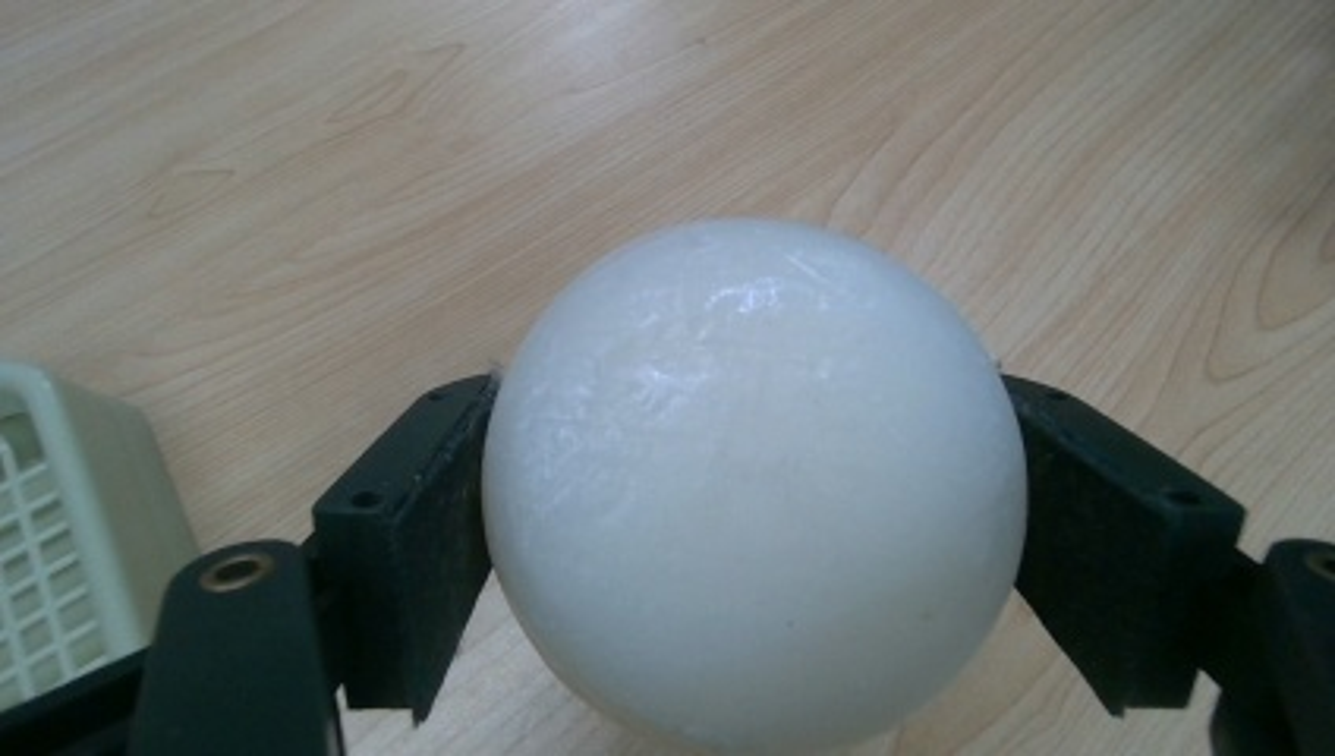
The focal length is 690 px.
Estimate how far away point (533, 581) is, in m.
0.072
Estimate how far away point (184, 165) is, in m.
0.245
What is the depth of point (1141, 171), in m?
0.240
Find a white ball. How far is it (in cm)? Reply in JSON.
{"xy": [754, 480], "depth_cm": 6.8}
